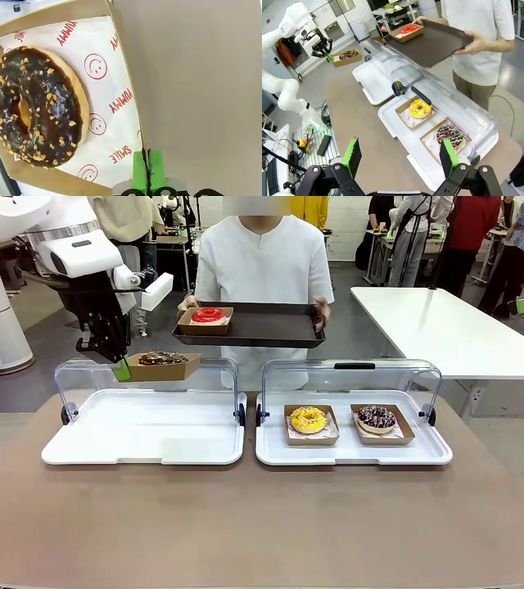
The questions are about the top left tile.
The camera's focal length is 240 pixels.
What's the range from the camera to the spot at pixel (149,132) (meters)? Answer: Roughly 0.437 m from the viewpoint.
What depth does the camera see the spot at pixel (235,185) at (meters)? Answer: I'd estimate 0.467 m.
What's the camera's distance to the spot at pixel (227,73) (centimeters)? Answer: 41.1 cm, roughly.
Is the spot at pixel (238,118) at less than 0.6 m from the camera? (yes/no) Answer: Yes.
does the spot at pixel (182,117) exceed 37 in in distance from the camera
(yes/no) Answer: No.
